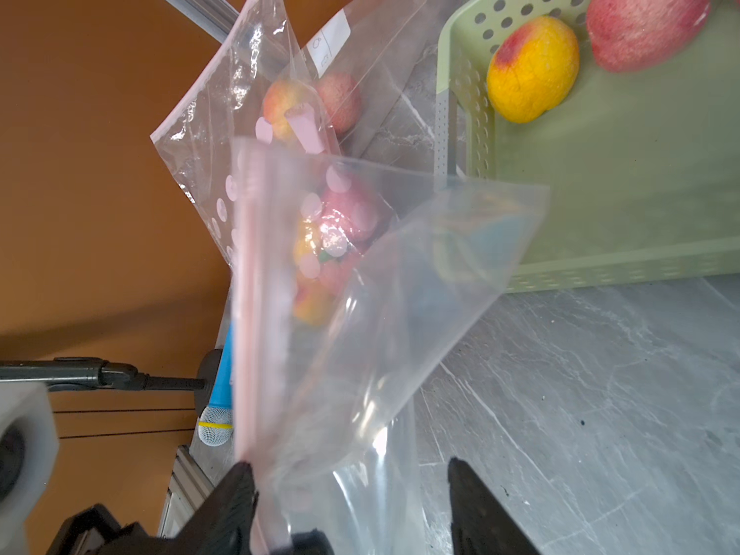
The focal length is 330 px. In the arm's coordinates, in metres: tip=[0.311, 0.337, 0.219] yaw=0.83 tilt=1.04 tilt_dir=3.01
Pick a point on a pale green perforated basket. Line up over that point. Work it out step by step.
Pale green perforated basket: pixel (681, 155)
Going straight down, the gripper lands at: (552, 440)
Offset right in the picture ~ 0.101 m
Offset up in the picture ~ 0.165 m
Picture right, in the arm's axes = (cos(yaw), sin(yaw)) = (cos(0.83), sin(0.83)) = (0.675, 0.738)
Picture up, in the arm's axes = (-sin(yaw), cos(yaw)) = (-0.738, 0.675)
Move = offset right * picture right + offset up * picture up = 0.101 * (0.675, 0.738) + 0.165 * (-0.738, 0.675) = (-0.054, 0.186) m
Goal = tip + move = (0.311, 0.337) + (-0.054, 0.186) = (0.257, 0.523) m
Length of the move = sqrt((-0.054)**2 + 0.186**2) = 0.194 m
Lined up before the move (within 0.02 m)? 0.194 >= 0.02, so no
